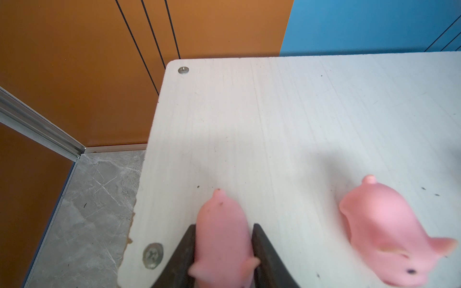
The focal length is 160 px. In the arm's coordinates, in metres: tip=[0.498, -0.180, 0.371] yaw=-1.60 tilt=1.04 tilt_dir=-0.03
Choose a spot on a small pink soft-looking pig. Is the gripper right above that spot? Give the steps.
Small pink soft-looking pig: at (401, 253)
Going straight down, the gripper lands at: (223, 234)
Offset right in the picture: about 0.079 m
Offset up in the picture: about -0.010 m
Picture right, in the arm's axes = (cos(yaw), sin(yaw)) = (cos(-1.60), sin(-1.60)) = (-0.029, -1.000)
Picture up, in the arm's axes = (-sin(yaw), cos(yaw)) = (1.000, -0.029)
Move = offset right * picture right + offset up * picture up = 0.079 * (-0.029, -1.000) + (-0.010) * (1.000, -0.029) = (-0.012, -0.079) m
Target = tip + move = (0.498, -0.180) + (-0.012, -0.079) = (0.486, -0.259) m
Length of the move = sqrt((-0.012)^2 + (-0.079)^2) = 0.080 m
Lined up (within 0.02 m)? 0.080 >= 0.02, so no
